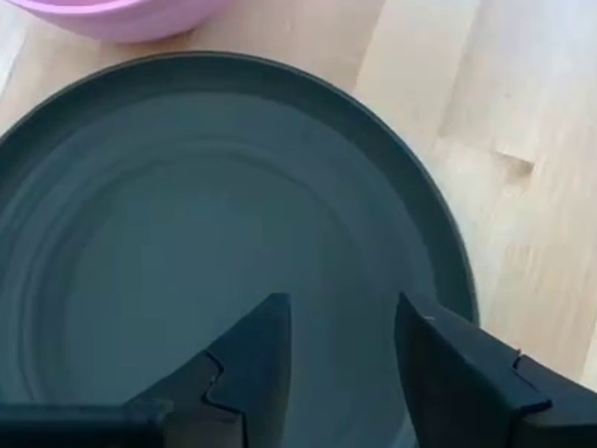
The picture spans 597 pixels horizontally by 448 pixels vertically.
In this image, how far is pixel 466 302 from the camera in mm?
209

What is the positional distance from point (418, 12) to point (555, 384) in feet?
0.77

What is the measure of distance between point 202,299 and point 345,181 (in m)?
0.09

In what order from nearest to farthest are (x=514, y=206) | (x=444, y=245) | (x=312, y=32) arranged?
(x=444, y=245)
(x=514, y=206)
(x=312, y=32)

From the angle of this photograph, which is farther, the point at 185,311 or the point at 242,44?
the point at 242,44

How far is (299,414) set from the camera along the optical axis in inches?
8.61

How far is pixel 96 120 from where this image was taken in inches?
9.49

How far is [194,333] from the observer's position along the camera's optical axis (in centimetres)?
23.1

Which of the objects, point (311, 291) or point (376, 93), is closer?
point (311, 291)

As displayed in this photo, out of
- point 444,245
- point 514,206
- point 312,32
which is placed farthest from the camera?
point 312,32

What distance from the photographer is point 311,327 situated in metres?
0.23

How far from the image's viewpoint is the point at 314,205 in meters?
0.23

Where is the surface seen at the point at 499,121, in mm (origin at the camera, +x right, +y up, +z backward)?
(99, 51, -242)

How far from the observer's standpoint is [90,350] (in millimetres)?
234

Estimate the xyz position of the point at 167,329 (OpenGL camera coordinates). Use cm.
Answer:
(-6.4, -5.1, -23.3)

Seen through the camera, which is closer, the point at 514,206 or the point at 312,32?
the point at 514,206

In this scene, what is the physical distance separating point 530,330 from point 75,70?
0.896 feet

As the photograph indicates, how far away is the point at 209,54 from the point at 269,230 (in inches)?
3.48

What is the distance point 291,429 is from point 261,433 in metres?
0.16

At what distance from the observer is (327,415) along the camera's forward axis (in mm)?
217

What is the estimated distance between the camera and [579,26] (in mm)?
245

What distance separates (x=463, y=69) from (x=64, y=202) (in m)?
0.21

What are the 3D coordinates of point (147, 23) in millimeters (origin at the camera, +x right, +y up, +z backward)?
(-67, 88, -212)
